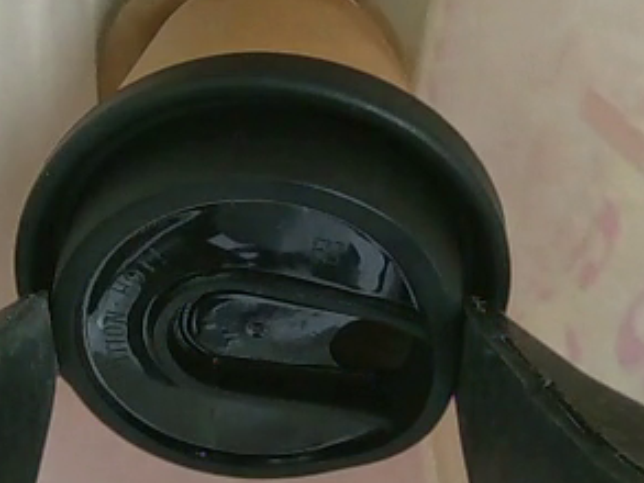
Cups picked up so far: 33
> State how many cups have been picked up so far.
33 cups
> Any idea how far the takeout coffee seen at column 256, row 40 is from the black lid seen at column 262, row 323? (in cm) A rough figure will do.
Straight line: 5 cm.
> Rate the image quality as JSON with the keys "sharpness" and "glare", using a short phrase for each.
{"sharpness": "somewhat soft", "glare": "some reflections on shiny plastic"}
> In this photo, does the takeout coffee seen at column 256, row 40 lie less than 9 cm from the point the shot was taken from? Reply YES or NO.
NO.
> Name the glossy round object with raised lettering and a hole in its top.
It is a plastic lid on a disposable drink cup.
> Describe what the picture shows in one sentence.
A tan takeaway cup with a black lid is seen up close between two dark gripper fingers, with a pale pinkish patterned surface beside it.
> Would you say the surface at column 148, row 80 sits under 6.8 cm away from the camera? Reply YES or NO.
NO.
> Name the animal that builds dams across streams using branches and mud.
The beaver
